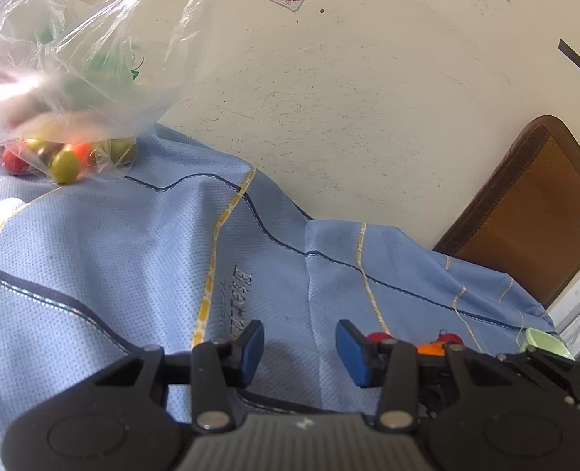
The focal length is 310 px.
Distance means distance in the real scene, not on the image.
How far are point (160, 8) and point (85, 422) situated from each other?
355mm

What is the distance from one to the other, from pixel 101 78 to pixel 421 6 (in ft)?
1.01

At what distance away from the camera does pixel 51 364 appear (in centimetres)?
9.3

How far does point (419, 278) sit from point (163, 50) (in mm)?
341

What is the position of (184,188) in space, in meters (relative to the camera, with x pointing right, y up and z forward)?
(-0.081, 0.037, 0.228)

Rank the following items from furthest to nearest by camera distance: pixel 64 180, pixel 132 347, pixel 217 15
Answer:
1. pixel 217 15
2. pixel 64 180
3. pixel 132 347

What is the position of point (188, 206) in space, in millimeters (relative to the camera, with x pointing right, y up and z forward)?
(-68, 20, 200)

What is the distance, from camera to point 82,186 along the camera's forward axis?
198mm

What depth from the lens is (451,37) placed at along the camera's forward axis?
0.26 meters

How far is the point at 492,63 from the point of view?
26.6 cm

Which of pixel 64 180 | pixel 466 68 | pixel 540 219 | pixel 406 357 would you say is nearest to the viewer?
pixel 406 357

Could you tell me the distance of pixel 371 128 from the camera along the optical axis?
1.059ft

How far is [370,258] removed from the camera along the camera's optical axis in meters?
0.32

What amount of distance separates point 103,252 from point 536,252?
56.2 cm

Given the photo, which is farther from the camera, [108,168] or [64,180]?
[108,168]

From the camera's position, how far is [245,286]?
0.673ft

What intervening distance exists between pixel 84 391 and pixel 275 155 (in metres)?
0.31

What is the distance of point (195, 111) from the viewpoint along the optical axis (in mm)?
310

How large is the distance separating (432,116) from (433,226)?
15.1 centimetres

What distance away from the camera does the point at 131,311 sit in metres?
0.14

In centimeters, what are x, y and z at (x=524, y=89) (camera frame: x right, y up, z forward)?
(29.3, 19.3, 27.7)

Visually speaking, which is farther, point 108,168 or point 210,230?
point 108,168

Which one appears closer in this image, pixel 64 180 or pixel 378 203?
pixel 64 180
